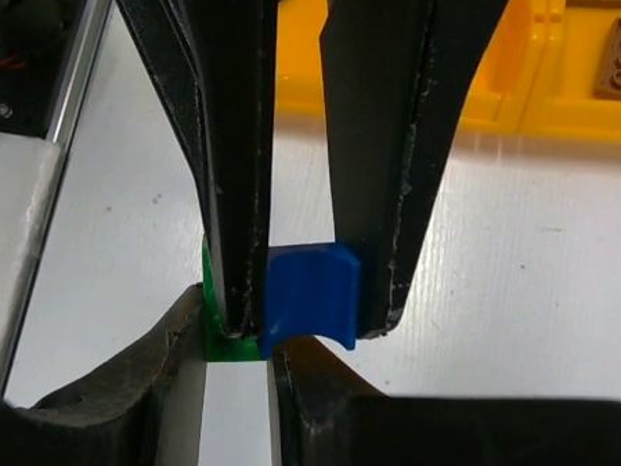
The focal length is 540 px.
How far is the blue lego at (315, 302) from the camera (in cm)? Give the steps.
True span ~ 1.5 cm
Endpoints: (266, 299), (357, 305)
Apparent span = sqrt((357 - 266)**2 + (305 - 299)**2) = 91 px
Distance = focal length * true span / apparent span = 540 * 1.5 / 91 = 8.9 cm
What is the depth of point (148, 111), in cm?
45.6
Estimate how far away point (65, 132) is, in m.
0.461
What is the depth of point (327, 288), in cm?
8.9
